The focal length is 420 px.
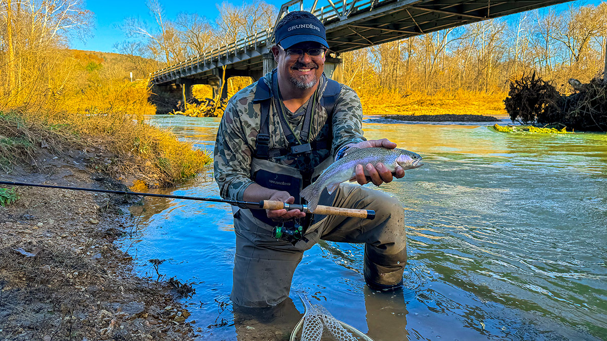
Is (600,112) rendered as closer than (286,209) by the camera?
No

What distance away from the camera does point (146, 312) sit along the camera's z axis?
3.03 m

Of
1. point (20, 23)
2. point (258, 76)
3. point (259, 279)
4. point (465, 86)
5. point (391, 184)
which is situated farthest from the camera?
point (465, 86)

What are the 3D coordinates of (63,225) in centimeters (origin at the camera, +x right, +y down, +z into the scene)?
(-257, 59, 451)

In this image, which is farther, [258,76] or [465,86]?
[465,86]

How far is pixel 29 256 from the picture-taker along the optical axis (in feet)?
11.0

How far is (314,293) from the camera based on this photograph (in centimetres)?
374

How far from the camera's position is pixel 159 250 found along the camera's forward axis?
179 inches

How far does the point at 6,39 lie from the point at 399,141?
39.7ft

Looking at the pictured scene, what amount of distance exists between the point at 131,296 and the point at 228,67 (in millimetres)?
38901

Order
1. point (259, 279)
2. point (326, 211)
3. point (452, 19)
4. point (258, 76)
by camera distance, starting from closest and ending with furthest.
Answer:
1. point (326, 211)
2. point (259, 279)
3. point (452, 19)
4. point (258, 76)

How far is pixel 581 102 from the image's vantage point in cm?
1820

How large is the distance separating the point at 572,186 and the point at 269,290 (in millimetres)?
6454

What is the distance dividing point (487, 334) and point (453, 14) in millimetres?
19135

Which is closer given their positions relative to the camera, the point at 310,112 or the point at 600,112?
the point at 310,112

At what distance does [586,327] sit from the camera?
3.03 metres

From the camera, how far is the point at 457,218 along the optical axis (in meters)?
5.67

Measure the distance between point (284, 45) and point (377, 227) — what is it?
5.69 feet

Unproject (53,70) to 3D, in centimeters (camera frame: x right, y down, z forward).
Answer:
(-524, -210, 881)

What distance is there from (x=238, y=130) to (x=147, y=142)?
5.36 metres

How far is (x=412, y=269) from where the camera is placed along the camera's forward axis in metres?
4.12

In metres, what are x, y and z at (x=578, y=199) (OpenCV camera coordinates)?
(4.26, 0.45, 6.50)

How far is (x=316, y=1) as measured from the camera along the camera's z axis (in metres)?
23.7
